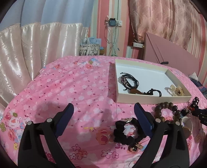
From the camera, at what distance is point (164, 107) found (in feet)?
0.56

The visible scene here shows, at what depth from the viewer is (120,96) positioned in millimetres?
182

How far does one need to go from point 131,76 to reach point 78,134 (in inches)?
9.96

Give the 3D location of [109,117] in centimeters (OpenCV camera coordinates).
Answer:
(1.2, 7.5, 16.1)

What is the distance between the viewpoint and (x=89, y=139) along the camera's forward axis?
0.380ft

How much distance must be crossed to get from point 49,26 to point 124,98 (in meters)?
0.48

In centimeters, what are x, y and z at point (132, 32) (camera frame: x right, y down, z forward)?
(40.8, -70.0, 90.7)

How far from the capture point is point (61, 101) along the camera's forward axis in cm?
17.8

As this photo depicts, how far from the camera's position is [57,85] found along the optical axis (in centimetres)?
21.5

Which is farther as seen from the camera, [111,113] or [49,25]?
[49,25]

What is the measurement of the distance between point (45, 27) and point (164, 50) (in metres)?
1.43

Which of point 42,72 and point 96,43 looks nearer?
point 42,72

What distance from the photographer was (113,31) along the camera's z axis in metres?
0.92

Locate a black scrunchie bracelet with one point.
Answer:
(127,133)

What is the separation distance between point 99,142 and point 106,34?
3.771ft

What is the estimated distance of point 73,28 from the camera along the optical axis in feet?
1.48

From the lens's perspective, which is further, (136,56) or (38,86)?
(136,56)

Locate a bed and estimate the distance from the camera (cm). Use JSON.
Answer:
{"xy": [72, 83], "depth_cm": 24.2}

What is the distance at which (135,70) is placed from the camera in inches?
13.95
